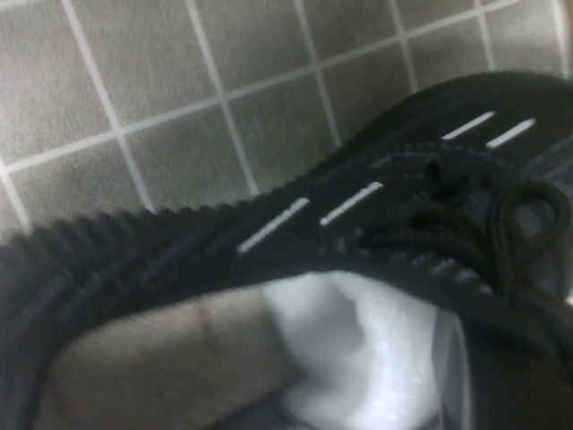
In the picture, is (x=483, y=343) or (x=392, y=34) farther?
(x=392, y=34)

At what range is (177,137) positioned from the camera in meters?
0.196

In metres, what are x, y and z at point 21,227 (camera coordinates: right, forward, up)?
(-0.087, 0.183, -0.002)

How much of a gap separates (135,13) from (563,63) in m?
0.189

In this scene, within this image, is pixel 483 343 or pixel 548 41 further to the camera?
pixel 548 41

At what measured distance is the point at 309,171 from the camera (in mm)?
211

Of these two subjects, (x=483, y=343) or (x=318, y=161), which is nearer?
(x=483, y=343)

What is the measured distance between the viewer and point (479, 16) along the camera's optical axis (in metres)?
0.230

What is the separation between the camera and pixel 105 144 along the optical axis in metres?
0.189

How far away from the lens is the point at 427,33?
223 mm

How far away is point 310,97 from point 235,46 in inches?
1.35

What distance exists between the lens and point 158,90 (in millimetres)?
192

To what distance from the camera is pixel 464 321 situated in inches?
3.81

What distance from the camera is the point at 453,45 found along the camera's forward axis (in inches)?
8.98

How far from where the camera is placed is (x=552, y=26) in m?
0.243

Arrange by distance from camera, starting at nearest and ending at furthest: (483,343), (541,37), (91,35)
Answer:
(483,343)
(91,35)
(541,37)

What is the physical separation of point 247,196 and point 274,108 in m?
0.035

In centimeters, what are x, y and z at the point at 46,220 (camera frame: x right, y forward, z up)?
(-8.0, 18.6, 0.0)

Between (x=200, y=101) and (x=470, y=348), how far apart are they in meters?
0.141

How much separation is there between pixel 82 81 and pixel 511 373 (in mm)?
161

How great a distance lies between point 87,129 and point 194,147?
0.122ft

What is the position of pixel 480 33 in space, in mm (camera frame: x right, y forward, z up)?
(86, 232, 80)

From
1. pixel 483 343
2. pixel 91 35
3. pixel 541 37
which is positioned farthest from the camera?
pixel 541 37
